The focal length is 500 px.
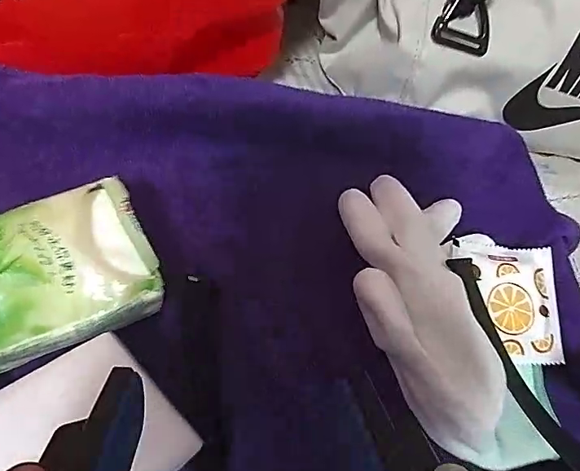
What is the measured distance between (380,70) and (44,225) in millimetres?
191

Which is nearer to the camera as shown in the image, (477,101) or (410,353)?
(410,353)

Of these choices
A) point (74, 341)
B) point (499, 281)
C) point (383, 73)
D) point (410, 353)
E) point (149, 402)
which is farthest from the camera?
point (383, 73)

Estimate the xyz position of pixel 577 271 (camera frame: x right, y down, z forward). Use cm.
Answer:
(19.1, 2.2, 29.1)

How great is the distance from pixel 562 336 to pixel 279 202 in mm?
163

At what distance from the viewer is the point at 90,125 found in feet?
0.678

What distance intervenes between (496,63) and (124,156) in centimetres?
20.2

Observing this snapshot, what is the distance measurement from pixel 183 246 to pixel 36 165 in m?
0.078

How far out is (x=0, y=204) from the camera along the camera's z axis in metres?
0.193

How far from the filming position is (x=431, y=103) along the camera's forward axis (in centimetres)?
26.6

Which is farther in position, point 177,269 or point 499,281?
point 499,281

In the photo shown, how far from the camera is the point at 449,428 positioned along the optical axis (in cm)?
19.1

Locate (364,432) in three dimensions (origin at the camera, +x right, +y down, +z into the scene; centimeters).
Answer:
(1.5, 3.8, 9.2)

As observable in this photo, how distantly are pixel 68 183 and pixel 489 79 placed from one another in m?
0.227

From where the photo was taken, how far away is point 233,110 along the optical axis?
0.226 m

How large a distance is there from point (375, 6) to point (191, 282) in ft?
0.577

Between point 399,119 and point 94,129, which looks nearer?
point 94,129

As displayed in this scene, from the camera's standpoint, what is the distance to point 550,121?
288 mm

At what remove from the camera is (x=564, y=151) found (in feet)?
1.078

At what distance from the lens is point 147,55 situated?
0.214m

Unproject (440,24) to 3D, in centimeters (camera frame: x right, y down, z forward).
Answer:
(8.1, -11.0, 23.8)

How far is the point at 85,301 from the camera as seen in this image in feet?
0.533

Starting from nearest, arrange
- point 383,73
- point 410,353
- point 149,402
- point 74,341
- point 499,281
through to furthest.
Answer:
point 149,402
point 74,341
point 410,353
point 499,281
point 383,73
